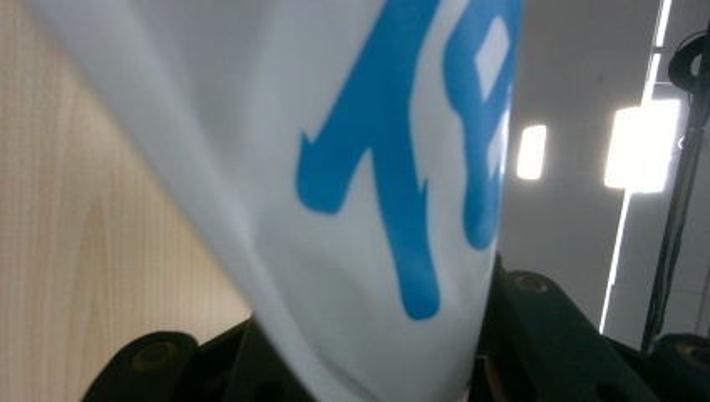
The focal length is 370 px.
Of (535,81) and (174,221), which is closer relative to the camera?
(174,221)

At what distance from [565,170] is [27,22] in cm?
170.8

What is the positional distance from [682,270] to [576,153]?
77.9 cm

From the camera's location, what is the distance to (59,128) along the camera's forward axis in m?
0.153

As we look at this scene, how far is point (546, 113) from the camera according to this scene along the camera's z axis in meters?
1.471

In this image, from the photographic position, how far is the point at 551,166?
151.8 cm

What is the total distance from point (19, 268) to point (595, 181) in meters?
1.807

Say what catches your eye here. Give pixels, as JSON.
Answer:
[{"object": "bag", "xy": [377, 183]}]

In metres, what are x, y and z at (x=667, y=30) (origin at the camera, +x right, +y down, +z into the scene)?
(1.210, -0.657, 1.400)

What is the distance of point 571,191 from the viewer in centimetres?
155.0

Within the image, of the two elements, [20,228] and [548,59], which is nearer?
[20,228]

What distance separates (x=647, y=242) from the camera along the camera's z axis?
1575 mm

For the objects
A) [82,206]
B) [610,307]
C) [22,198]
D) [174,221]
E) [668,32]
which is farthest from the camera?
[610,307]

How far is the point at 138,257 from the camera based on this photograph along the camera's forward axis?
214 millimetres

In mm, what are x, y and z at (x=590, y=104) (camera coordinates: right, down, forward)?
(953, -388, 1459)

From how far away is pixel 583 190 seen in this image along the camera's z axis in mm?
1544

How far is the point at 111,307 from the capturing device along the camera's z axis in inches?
7.66

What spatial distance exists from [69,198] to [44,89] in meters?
0.047
